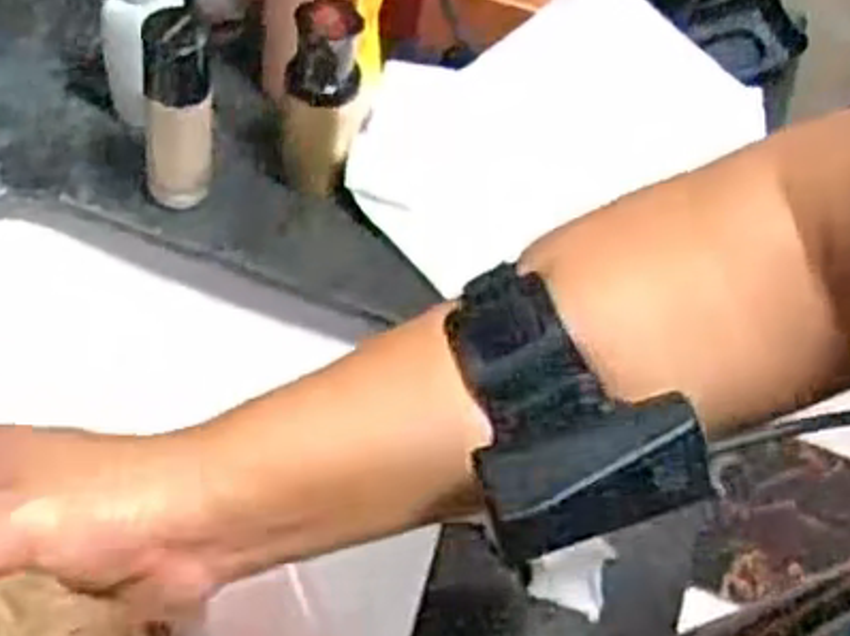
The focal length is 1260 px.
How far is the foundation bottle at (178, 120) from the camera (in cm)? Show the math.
Edge pixels: (180, 6), (179, 210)
Real size ~ 10.4 cm
Apparent size = sqrt((180 - 179)**2 + (210 - 6)**2) = 204 px
Distance = focal length * real size / apparent size = 1260 * 10.4 / 204 = 64.2 cm
